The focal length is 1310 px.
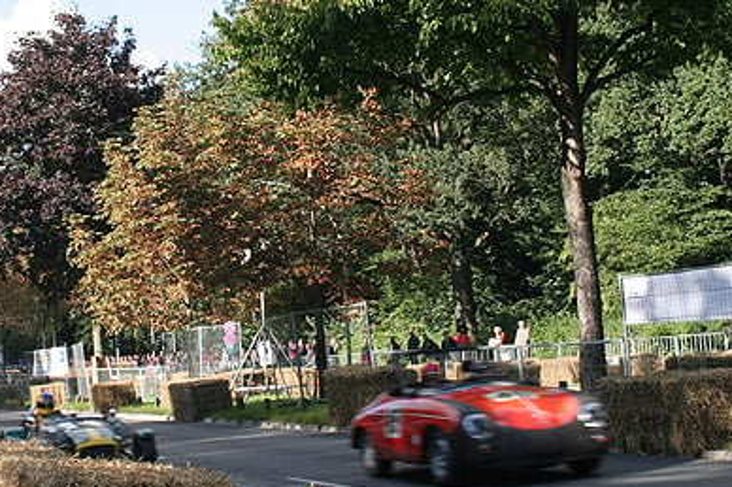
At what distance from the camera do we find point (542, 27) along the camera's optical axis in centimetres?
2347

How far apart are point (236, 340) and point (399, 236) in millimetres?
6583

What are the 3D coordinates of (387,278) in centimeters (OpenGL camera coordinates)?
(73, -120, -4516)

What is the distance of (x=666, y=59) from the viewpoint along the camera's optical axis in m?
24.5

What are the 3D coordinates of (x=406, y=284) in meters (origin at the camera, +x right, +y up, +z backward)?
(1.60, -1.62, -52.71)

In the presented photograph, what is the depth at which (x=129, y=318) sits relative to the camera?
4015 centimetres

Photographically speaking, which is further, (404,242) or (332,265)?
(404,242)

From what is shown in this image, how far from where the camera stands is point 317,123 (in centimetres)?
3686

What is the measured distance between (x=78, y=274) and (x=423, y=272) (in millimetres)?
14318

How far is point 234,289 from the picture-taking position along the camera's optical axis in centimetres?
3556

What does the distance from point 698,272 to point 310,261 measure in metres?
15.6

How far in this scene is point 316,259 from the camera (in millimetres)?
35662

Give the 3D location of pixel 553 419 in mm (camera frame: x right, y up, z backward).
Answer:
(2154, -2037, -15333)

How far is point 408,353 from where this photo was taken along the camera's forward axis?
33886 millimetres

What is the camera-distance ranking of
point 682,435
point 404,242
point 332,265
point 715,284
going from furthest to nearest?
point 404,242, point 332,265, point 715,284, point 682,435

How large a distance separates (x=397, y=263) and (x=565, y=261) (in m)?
11.4

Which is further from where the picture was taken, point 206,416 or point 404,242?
point 404,242

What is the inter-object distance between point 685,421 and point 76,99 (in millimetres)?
35703

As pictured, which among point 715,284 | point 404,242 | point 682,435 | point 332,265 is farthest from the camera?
point 404,242

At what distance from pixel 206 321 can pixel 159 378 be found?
394cm

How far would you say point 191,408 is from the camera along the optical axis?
36681 millimetres

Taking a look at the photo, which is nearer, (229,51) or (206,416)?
(229,51)

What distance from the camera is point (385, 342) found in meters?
59.5
